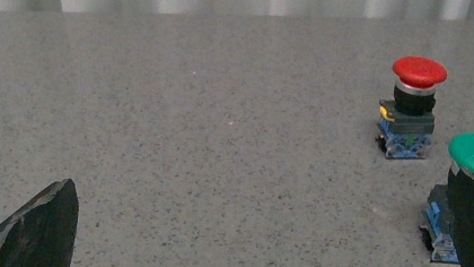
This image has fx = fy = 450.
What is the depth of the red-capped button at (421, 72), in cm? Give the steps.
True size: about 3.7 cm
Edge pixels: (395, 72), (446, 72)
Size in pixels = 446 - 395 = 51 px
Distance = focal length * true size / size in pixels = 450 * 3.7 / 51 = 32.6 cm
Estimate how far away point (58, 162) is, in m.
0.36
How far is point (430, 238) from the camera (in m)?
0.29
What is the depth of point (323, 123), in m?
0.41
